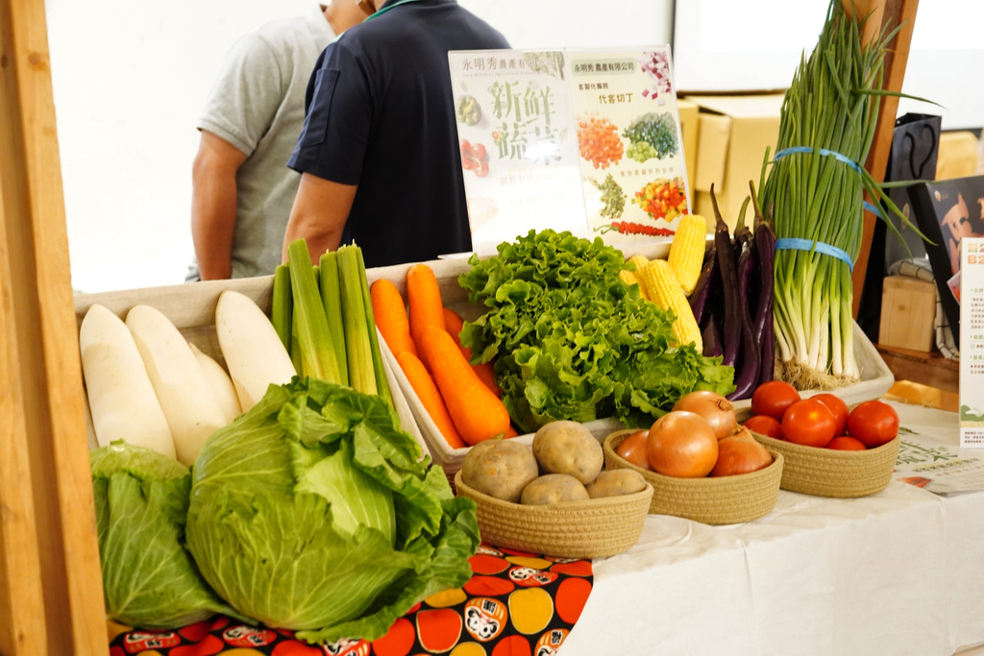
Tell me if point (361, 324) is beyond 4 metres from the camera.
no
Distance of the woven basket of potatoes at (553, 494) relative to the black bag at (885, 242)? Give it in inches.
about 41.1 inches
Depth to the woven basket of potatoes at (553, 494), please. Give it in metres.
about 1.306 metres
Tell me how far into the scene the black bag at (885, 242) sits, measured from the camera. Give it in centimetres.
about 209.7 centimetres
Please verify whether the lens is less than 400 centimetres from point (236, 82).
yes
